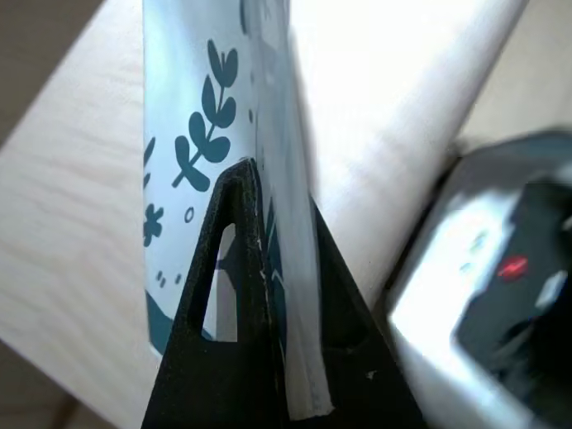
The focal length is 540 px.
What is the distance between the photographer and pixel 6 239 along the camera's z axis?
0.900 feet

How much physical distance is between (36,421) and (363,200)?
91.4cm

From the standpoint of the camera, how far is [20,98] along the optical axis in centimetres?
29.8

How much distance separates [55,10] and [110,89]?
0.230 feet

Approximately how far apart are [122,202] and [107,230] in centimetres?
1.7

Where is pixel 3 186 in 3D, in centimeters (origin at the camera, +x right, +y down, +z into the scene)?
(-15.8, -1.6, 28.4)

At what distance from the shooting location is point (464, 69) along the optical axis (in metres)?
0.288

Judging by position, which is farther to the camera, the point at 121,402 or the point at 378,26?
the point at 378,26

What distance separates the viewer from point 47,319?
0.853 ft

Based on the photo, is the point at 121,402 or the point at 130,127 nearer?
the point at 121,402

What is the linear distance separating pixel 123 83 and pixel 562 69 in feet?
3.406

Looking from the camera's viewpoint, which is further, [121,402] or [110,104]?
[110,104]

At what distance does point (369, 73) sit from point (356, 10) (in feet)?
0.126

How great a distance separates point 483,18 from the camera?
11.54 inches

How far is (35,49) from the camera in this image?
0.306m

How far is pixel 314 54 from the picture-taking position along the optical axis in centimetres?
28.5

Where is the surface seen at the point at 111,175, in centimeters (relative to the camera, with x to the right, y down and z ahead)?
(-9.5, -2.1, 28.1)

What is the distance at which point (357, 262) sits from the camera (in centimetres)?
25.9

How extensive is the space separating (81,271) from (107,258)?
0.050ft

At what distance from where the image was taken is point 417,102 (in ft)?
0.912

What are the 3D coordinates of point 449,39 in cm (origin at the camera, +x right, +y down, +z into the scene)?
(8.1, -9.0, 28.7)
